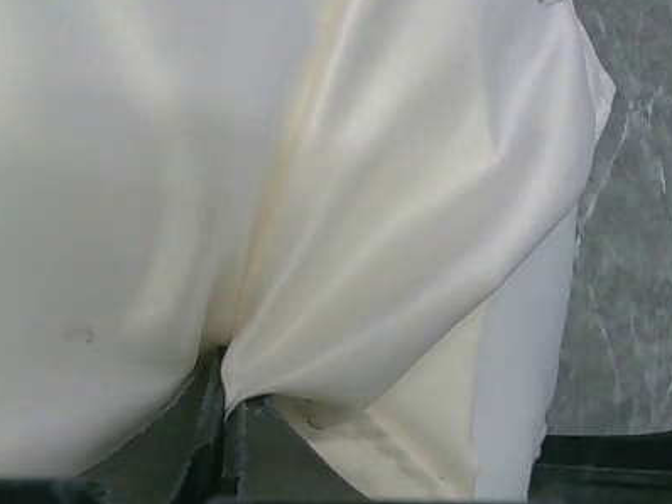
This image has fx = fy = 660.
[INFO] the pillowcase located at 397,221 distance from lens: 0.161 m
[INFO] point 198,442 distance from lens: 0.091 m
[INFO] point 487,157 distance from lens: 0.178 m
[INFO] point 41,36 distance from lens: 0.154 m
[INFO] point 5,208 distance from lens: 0.145 m
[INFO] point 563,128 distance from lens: 0.200 m
